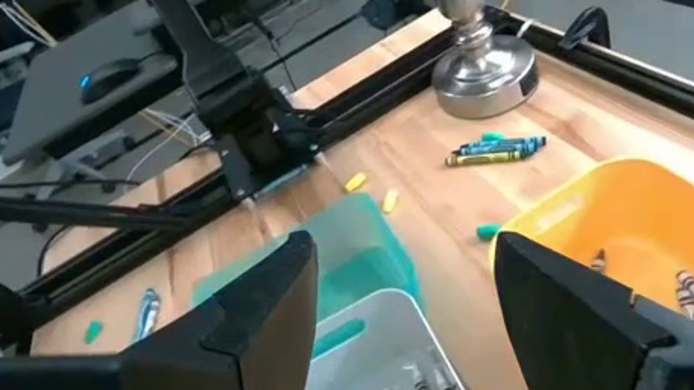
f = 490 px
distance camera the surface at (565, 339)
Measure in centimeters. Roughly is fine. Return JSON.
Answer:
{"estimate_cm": 8}
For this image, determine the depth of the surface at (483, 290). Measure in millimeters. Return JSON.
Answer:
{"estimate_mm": 418}
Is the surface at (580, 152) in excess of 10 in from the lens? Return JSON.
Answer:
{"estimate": true}
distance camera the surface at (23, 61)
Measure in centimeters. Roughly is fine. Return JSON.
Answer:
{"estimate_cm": 271}
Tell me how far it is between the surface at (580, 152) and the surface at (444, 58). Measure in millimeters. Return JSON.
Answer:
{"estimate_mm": 224}
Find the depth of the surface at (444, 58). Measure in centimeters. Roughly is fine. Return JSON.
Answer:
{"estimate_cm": 62}
